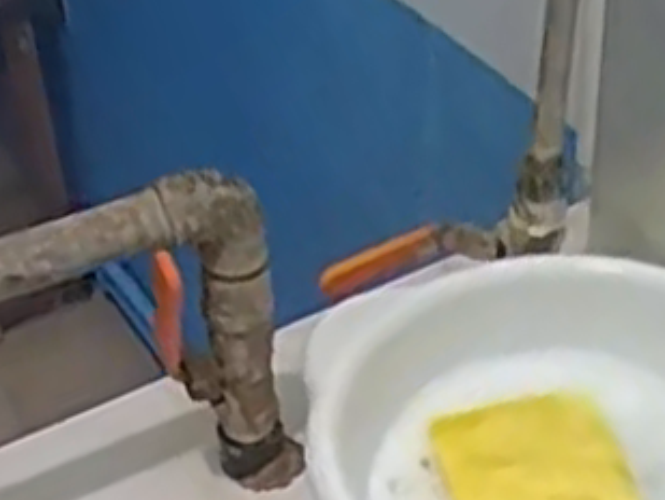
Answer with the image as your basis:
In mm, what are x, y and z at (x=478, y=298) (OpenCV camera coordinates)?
(64, 21, 610)

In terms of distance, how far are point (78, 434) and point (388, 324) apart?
0.17 m

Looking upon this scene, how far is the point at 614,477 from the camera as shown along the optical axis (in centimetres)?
57.3

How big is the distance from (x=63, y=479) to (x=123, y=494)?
0.03 meters

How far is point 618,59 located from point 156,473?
0.28 meters

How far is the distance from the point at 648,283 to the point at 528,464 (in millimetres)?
91

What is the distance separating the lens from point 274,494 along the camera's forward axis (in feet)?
2.06

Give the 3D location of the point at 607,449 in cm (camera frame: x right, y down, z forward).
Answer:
(11.5, 8.3, 58.2)

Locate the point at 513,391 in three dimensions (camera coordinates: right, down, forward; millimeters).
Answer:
(79, 62, 613)

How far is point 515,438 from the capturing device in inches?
23.24

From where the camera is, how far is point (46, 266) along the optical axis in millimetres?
514

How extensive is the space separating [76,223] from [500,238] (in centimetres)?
21.9

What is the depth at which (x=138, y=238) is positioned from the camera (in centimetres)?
53.2

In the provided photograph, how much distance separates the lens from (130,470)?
2.119ft

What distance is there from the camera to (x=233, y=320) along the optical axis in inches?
22.81

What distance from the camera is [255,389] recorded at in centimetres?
59.6

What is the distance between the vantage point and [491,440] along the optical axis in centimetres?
59.2

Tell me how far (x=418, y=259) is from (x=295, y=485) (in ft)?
0.40
